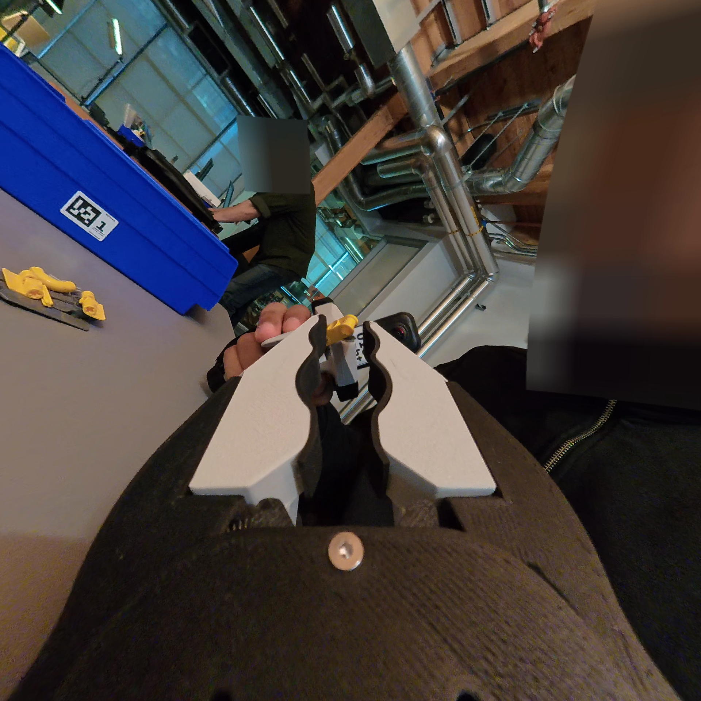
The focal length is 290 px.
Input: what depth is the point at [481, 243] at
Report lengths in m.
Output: Around 2.875 meters.
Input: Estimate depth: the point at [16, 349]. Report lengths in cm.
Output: Around 15.2 centimeters.
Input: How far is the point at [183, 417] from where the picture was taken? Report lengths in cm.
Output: Around 21.4 centimeters.
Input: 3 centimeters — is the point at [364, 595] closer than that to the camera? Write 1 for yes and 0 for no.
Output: 0
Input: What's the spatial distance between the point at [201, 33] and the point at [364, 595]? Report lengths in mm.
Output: Around 6815 millimeters.
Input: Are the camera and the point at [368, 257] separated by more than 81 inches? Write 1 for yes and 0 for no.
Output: 1
